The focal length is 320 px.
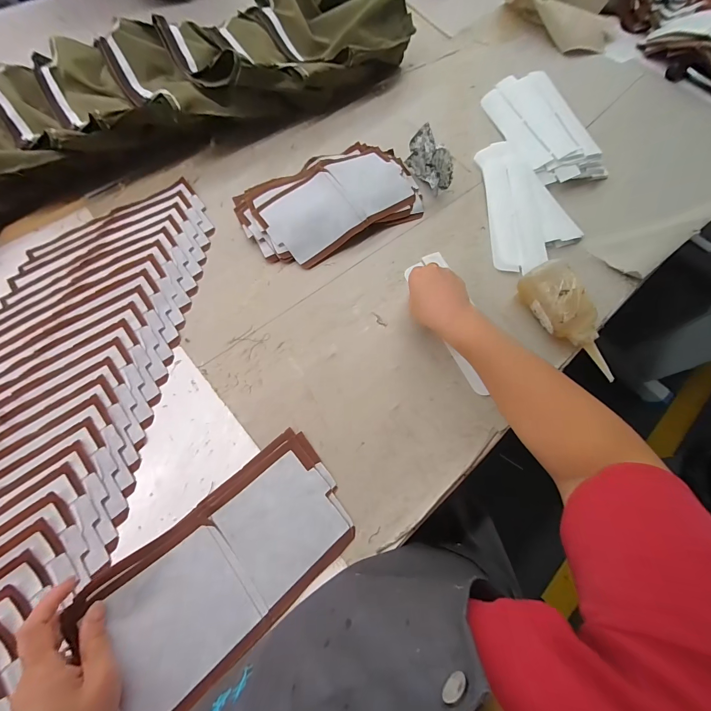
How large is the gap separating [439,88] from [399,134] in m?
0.18

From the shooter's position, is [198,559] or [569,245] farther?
[569,245]

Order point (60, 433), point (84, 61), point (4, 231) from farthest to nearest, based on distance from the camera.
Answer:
point (84, 61) → point (4, 231) → point (60, 433)

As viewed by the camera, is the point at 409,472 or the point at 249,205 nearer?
the point at 409,472

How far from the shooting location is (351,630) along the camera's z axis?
209mm

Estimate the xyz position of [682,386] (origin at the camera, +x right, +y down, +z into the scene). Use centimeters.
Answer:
(127.7, 12.1, 125.0)

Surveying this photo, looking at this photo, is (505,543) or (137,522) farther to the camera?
(505,543)

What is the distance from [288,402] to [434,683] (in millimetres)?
285

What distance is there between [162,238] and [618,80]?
0.96 meters

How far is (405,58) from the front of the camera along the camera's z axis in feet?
2.22

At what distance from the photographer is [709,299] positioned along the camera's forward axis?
149.7cm

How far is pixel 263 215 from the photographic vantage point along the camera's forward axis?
0.48 metres

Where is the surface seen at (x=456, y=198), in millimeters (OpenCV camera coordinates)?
(170, -264, 538)

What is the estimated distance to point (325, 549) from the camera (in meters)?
0.33

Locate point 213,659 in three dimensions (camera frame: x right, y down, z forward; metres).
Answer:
(-0.127, 0.271, 0.286)

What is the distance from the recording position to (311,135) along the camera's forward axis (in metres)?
0.59

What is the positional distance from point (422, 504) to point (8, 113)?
2.798ft

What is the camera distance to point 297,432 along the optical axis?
1.244 feet

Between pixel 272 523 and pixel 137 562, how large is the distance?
0.428 ft

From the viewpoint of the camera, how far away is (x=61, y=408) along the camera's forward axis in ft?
1.24

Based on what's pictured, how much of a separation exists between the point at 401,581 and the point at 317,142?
26.33 inches

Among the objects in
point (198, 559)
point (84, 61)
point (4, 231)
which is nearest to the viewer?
point (198, 559)

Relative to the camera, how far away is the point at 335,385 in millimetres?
402
